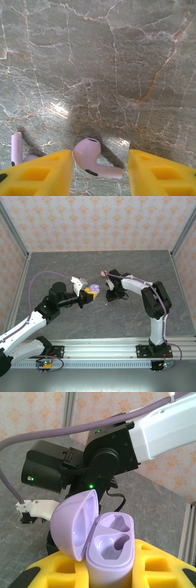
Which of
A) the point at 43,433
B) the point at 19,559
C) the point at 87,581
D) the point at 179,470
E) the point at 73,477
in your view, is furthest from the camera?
the point at 179,470

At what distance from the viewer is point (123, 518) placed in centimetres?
9.1

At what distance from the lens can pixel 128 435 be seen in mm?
182

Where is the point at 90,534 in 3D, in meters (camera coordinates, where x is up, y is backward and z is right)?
(-0.022, -0.080, -0.004)

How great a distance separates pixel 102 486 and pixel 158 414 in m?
0.11

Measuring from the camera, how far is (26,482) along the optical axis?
23.9 cm

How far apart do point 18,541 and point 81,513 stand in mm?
339

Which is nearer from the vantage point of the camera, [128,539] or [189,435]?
[128,539]

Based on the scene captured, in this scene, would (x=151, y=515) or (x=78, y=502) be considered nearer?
(x=78, y=502)

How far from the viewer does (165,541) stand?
44.8cm

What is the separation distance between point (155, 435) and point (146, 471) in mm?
578

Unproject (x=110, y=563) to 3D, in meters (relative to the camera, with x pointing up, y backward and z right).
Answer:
(-0.029, -0.062, 0.005)

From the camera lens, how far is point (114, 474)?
8.02 inches

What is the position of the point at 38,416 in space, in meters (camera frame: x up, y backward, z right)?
(0.312, -0.697, -0.254)

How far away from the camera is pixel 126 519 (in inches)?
3.54

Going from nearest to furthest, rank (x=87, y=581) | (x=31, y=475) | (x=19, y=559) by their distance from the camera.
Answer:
(x=87, y=581), (x=31, y=475), (x=19, y=559)

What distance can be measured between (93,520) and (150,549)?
0.109ft

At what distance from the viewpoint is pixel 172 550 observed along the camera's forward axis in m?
0.43

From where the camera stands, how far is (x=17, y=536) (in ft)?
1.20

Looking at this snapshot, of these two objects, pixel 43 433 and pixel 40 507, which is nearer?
pixel 43 433

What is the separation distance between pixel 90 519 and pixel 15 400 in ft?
2.18

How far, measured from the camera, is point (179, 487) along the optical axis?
691 millimetres

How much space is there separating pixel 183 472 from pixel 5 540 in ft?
2.17
